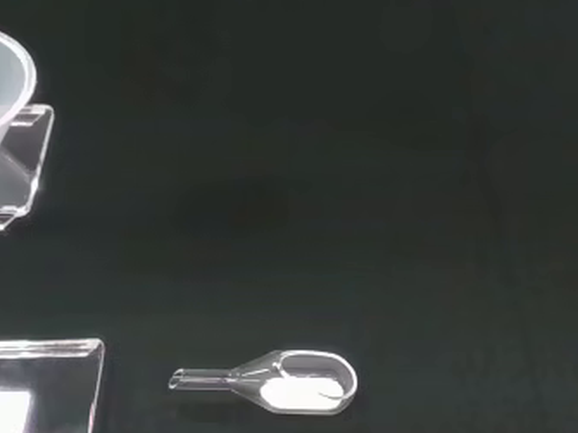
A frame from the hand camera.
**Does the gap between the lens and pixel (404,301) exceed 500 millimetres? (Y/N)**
Y

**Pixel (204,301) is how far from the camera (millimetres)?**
About 656 millimetres

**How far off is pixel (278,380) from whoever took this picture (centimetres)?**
About 59.9 centimetres

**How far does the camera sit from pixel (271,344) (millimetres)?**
About 630 millimetres

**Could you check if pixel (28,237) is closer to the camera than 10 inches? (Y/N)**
N

